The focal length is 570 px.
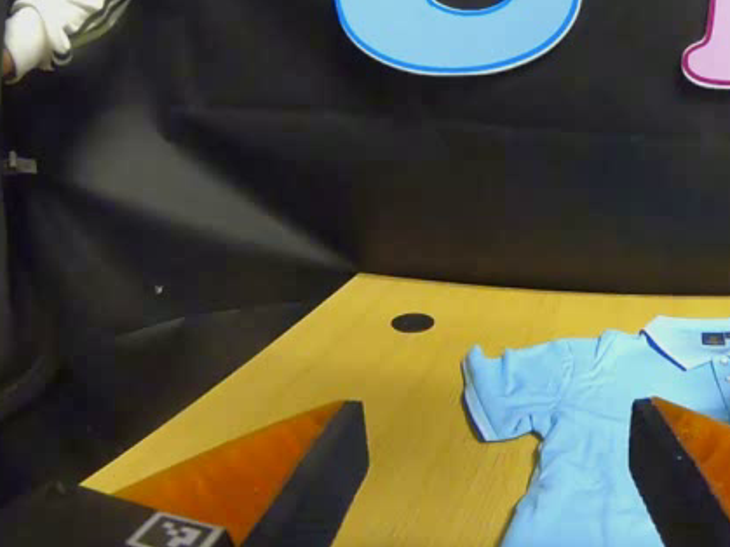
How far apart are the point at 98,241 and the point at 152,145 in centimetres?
17.0

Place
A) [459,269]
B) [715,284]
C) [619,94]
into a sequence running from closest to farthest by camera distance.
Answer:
[619,94]
[715,284]
[459,269]

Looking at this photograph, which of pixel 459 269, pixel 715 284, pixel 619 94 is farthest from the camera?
pixel 459 269

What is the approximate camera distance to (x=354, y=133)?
2.214ft

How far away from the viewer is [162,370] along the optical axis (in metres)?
0.799

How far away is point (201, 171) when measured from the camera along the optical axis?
0.768 m

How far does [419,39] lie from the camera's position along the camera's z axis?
0.566m

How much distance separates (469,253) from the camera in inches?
29.73

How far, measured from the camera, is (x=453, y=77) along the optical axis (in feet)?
1.921

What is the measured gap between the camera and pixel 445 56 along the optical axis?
1.863ft

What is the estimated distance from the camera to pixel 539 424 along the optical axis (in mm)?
482

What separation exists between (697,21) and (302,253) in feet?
2.061

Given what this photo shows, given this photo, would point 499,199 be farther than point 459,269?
No

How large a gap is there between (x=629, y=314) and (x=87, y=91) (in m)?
0.794

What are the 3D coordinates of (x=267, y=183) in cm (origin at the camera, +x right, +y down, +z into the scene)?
(-13.7, -13.3, 76.4)

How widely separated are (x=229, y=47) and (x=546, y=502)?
658 mm

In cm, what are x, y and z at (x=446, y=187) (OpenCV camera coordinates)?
(10.0, -12.1, 68.6)

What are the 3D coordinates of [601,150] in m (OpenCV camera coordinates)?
(0.264, -0.153, 0.578)

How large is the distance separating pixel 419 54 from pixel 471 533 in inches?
20.95

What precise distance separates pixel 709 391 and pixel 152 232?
72.1cm

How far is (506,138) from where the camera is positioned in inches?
24.03

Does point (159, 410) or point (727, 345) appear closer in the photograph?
point (727, 345)

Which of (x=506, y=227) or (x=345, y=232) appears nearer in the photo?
(x=506, y=227)
